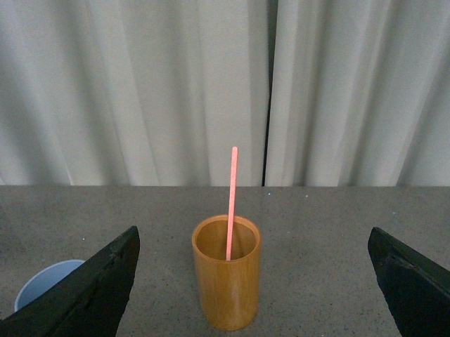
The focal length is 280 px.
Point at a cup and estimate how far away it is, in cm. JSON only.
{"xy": [228, 283], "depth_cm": 30.7}
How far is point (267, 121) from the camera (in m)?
0.60
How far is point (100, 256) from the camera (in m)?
0.08
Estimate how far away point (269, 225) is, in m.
0.53
